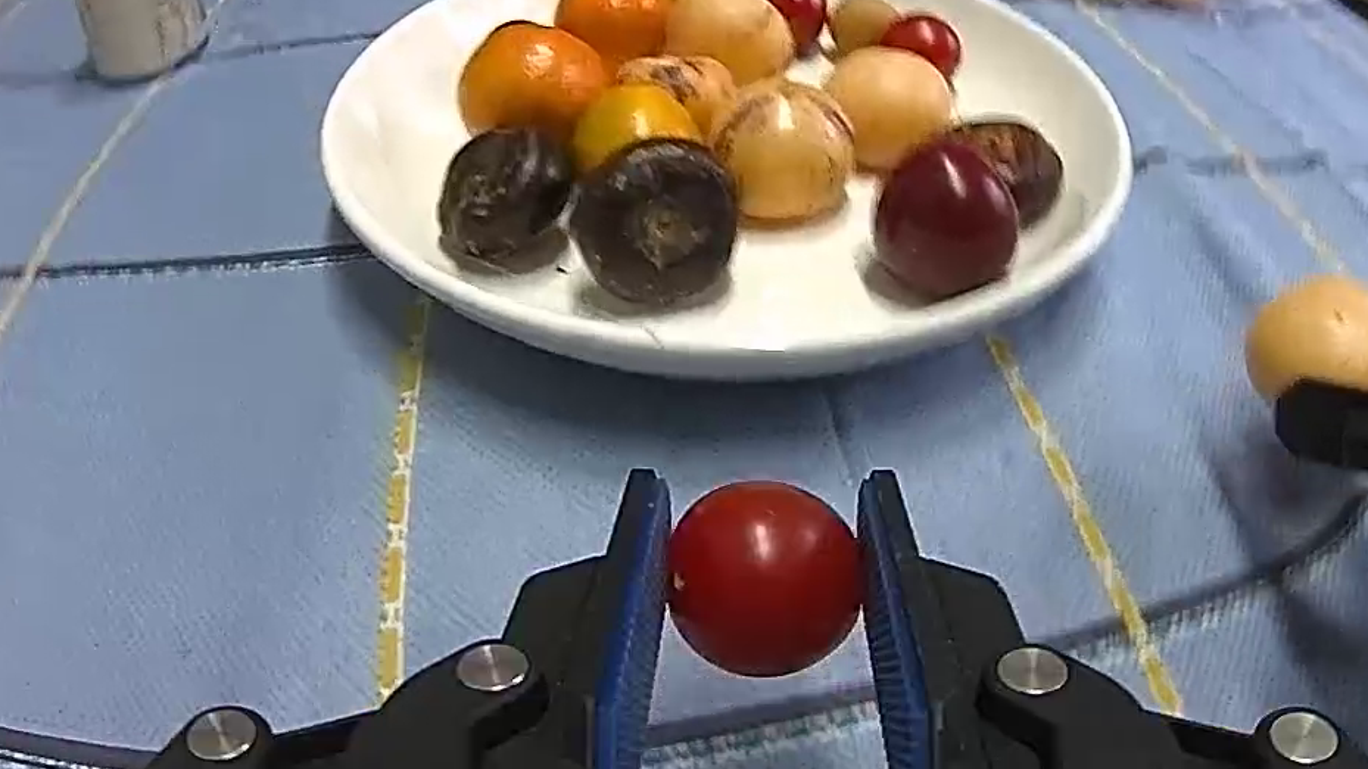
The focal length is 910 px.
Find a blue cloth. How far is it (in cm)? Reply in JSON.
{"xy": [84, 504], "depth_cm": 17.8}
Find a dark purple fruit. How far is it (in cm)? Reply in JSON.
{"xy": [657, 205], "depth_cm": 22.2}
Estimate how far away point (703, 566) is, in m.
0.11
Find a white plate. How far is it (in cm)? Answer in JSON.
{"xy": [797, 305], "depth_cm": 24.2}
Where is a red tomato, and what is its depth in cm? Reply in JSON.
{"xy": [763, 557], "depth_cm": 11.3}
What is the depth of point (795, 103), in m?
0.26
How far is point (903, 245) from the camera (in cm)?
23.2
